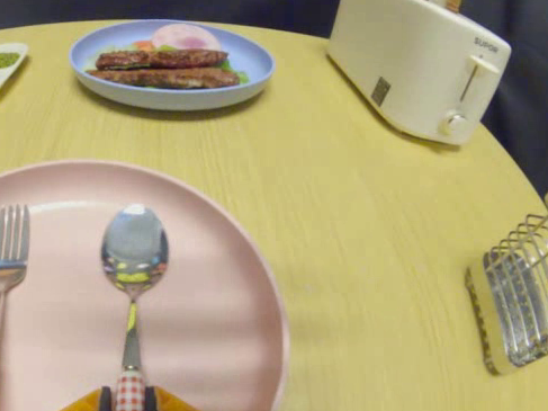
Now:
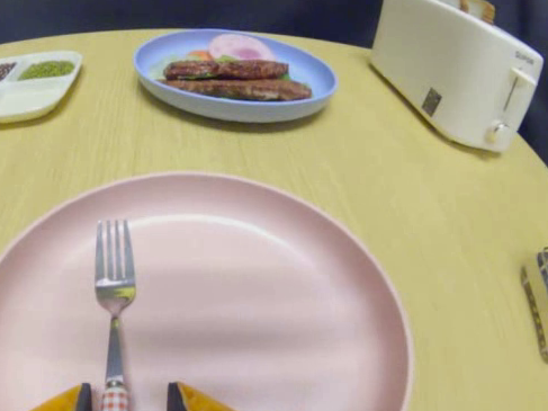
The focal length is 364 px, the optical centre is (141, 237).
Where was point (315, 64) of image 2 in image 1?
[258, 53]
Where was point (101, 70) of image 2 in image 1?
[46, 61]
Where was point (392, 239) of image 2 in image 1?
[309, 230]
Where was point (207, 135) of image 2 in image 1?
[129, 125]
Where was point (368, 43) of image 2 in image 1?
[327, 33]
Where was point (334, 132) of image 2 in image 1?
[266, 121]
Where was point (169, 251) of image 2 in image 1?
[62, 237]
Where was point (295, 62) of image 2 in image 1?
[238, 51]
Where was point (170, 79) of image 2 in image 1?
[100, 69]
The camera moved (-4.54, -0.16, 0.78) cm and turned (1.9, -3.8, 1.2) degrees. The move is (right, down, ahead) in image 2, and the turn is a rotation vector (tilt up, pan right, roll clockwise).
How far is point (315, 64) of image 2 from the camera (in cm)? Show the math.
In image 1: (258, 53)
Lens distortion: too large to triangulate
Estimated depth: about 32.1 cm
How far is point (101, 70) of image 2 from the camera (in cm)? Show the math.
In image 1: (46, 61)
Lens distortion: too large to triangulate
Estimated depth: about 36.6 cm
